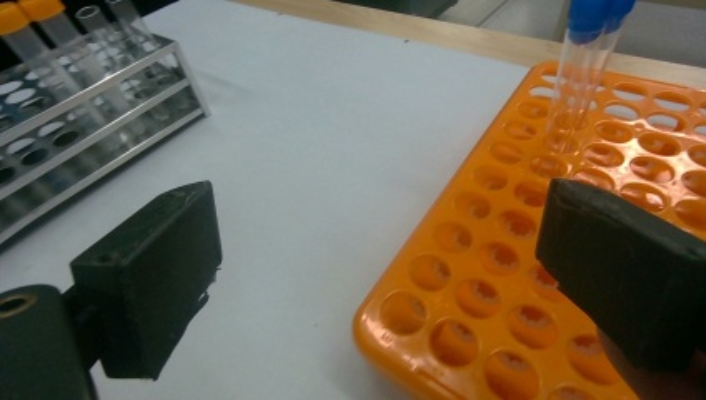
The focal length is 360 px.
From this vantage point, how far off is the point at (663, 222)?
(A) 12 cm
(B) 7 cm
B
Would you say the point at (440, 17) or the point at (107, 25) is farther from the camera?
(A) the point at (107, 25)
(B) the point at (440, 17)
B
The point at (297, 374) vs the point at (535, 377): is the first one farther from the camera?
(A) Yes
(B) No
A
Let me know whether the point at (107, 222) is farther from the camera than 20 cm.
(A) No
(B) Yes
B
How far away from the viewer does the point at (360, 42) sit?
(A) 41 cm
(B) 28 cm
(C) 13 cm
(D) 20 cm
A
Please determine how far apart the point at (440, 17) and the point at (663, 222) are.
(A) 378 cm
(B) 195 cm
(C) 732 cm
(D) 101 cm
B
